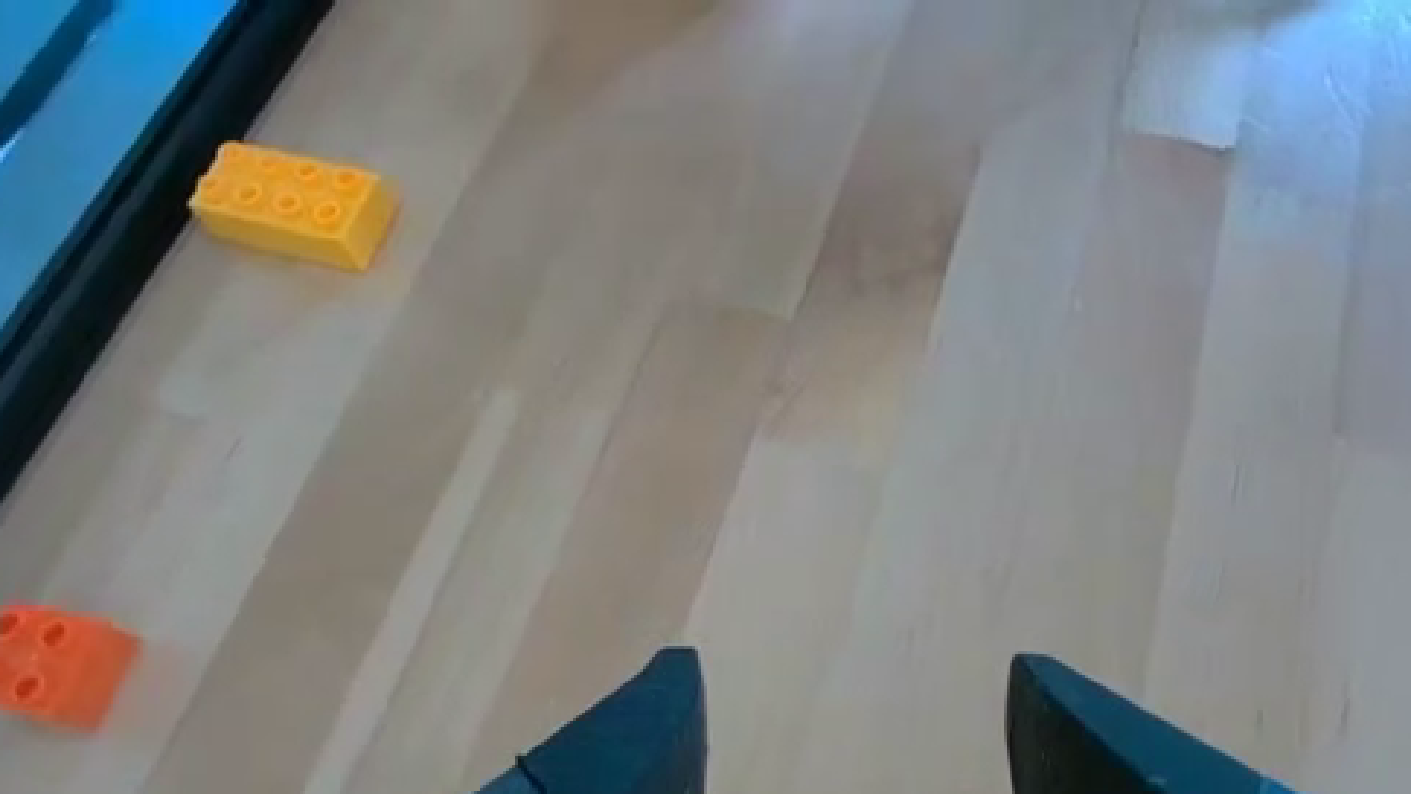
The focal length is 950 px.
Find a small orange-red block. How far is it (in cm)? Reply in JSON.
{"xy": [50, 664], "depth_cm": 28.2}
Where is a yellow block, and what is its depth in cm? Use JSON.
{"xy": [289, 205], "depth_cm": 34.8}
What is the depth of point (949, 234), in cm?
35.6
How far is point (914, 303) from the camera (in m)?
0.344
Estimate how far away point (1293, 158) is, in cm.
36.5
